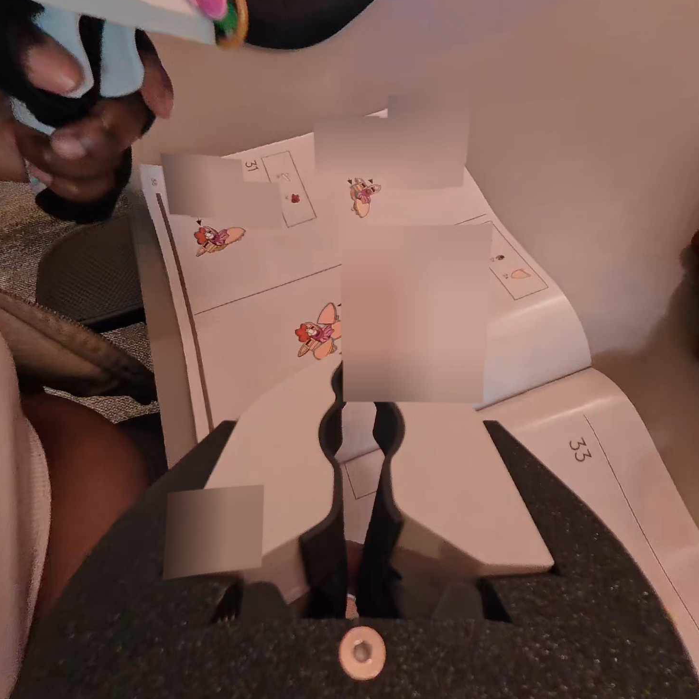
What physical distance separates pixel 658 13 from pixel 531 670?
394mm

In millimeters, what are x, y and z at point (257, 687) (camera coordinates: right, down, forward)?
(-11, 41, 43)

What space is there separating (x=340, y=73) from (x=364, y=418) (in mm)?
240

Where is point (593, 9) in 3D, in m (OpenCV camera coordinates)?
(0.167, -0.229, 0.281)

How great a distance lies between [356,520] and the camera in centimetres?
15.2

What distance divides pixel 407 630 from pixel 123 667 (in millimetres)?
38

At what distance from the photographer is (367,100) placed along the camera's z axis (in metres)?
0.26

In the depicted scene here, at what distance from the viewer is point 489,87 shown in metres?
0.26

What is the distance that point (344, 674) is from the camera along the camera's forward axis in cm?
4.4

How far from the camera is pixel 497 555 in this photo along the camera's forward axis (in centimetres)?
6.0

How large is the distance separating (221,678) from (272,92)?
0.31 meters

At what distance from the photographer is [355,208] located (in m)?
0.23

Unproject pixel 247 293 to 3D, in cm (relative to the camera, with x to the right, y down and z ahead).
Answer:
(-5.3, -2.7, 20.8)

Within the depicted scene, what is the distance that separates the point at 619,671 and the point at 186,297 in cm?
21.6

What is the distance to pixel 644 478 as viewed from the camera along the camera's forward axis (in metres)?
0.15

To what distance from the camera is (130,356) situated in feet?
0.91

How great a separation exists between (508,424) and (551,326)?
5.0 centimetres

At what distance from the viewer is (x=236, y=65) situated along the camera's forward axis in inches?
11.54
